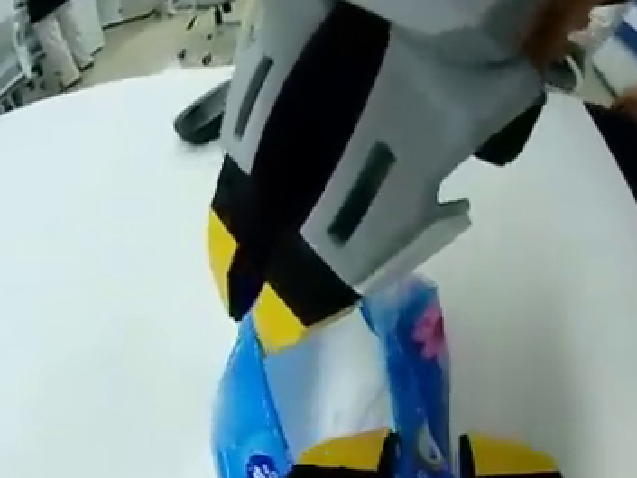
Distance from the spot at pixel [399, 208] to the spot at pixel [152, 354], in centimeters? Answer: roughly 19.5 cm
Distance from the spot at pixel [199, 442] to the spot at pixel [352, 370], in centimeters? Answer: roughly 10.8 cm
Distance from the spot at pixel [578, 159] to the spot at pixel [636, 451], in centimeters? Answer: roughly 26.4 cm
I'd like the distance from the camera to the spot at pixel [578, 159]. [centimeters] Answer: roughly 28.8 cm
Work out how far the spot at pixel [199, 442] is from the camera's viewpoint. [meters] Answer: roughly 0.176 m
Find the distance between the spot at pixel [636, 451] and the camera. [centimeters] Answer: roughly 13.0 cm
